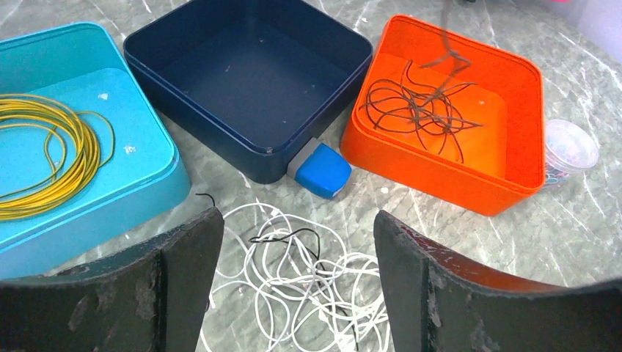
Which side of the yellow coil is the midpoint between the blue eraser and the yellow coil, left or right? right
If the robot clears objects from right to left in the image, which does it pick first, the yellow coil or the blue eraser? the blue eraser
With col = 1 - int(2 * x / width), which index would the teal tray at <63, 65> get, column 0 or column 1? column 1
Which side of the image is free of the teal tray at <63, 65>, right or left? right
